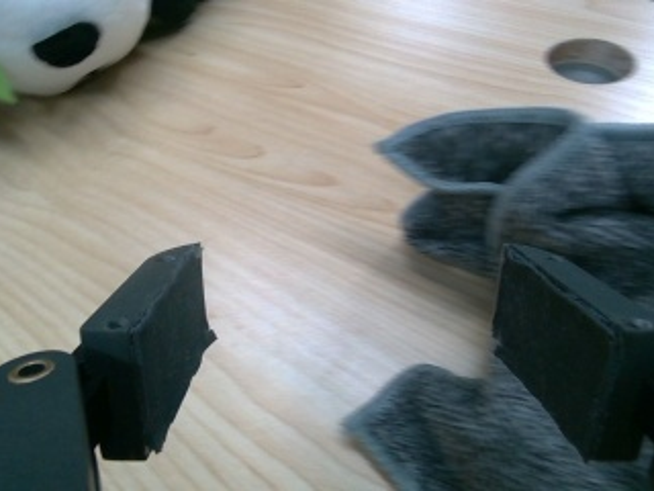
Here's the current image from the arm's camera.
How far away from the viewer does the grey cloth seen at (x=595, y=215) sit (metres)? Roughly is fine. Leave out the unit. -> 0.15
Tell me the distance from the viewpoint to the surface at (x=338, y=373). In metres, please. Roughly is fine. Leave out the unit. -> 0.17
Say how far the surface at (x=462, y=295) is from the grey cloth seen at (x=595, y=215). In metres, please. Roughly is fine. Leave out the unit. -> 0.06
From where the camera sits, does the surface at (x=393, y=101) lie nearer than the surface at (x=56, y=97)? Reply YES or NO. -> YES.
How far does the camera sit from the surface at (x=144, y=86) (metres)? Roughly is fine. Leave out the unit. -> 0.31
In three-dimensional space, how far apart are the surface at (x=144, y=86) and the surface at (x=393, y=101) (metres)? Roughly is fine. Leave out the unit. -> 0.18
